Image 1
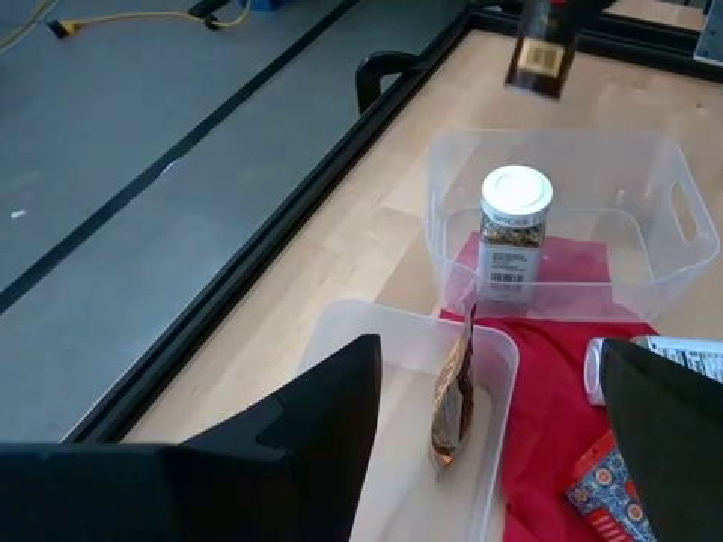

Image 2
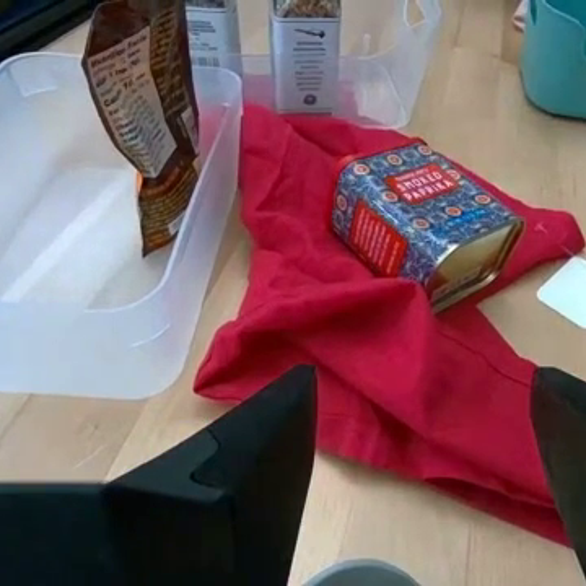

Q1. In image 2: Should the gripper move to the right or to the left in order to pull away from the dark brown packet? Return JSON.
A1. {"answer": "right"}

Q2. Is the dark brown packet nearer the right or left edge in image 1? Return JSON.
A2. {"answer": "right"}

